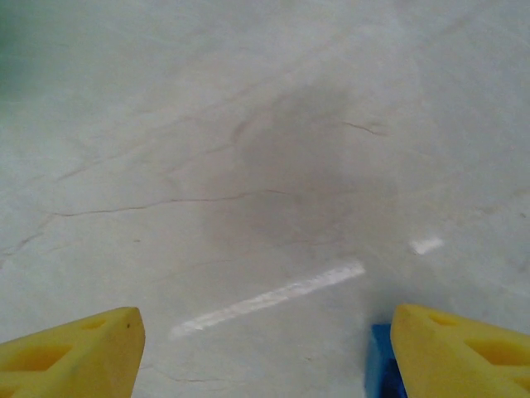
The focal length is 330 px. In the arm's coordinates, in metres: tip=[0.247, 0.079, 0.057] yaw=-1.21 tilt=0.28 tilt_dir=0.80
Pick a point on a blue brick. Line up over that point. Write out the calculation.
Blue brick: at (379, 367)
Spot straight below the gripper: (279, 261)
Offset right in the image ≈ 0.041 m
Offset up in the image ≈ -0.038 m
Image right, in the arm's axes = (cos(yaw), sin(yaw)) = (cos(-1.21), sin(-1.21)) = (0.353, -0.936)
Image up, in the arm's axes = (-sin(yaw), cos(yaw)) = (0.936, 0.353)
Move = offset right × image right + offset up × image up = 0.041 × (0.353, -0.936) + (-0.038) × (0.936, 0.353) = (-0.021, -0.052) m
New position = tip + move = (0.247, 0.079) + (-0.021, -0.052) = (0.226, 0.027) m
Length of the move = √((-0.021)² + (-0.052)²) = 0.056 m
Lined up before the move (within 0.02 m)? 0.056 ≥ 0.02, so no
